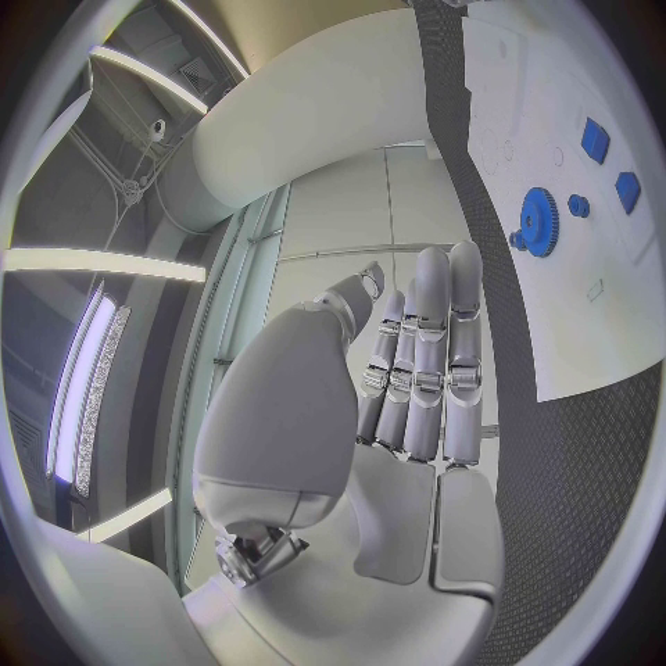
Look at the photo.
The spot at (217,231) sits 6 ft from the camera.
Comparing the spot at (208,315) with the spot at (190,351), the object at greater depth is the spot at (208,315).
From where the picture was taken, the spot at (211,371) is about 5 ft away.
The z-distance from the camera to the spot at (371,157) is 4 ft.
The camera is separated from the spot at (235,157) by 3 ft.
